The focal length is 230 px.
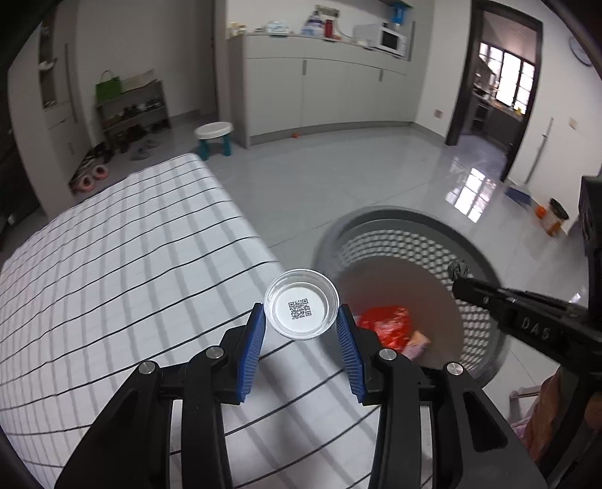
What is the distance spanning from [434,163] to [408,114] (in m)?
0.960

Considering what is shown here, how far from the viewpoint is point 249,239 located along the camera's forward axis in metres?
0.279

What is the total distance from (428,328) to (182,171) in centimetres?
54.5

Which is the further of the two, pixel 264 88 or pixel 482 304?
pixel 264 88

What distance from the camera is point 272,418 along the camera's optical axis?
0.148 metres

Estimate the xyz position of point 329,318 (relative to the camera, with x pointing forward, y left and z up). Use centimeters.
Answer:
(12.2, -1.5, -3.6)

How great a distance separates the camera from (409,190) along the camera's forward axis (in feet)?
3.977

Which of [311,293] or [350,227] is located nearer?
[311,293]

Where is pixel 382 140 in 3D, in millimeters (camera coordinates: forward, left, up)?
(1742, -698, 964)

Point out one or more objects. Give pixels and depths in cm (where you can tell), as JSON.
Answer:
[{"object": "clear lid", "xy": [301, 309]}, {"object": "bin", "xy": [376, 221], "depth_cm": 30.9}, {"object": "checked cloth", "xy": [113, 271], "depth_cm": 23.2}]

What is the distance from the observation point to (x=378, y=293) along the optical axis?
1.288ft

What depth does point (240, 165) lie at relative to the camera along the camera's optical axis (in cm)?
131.1

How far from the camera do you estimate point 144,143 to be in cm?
156.8

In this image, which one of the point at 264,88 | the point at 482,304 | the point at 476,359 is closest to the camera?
the point at 482,304

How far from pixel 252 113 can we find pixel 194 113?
5.168 feet

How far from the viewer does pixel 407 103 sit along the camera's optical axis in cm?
192.5

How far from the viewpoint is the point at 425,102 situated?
6.363 ft

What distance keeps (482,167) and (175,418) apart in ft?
9.245
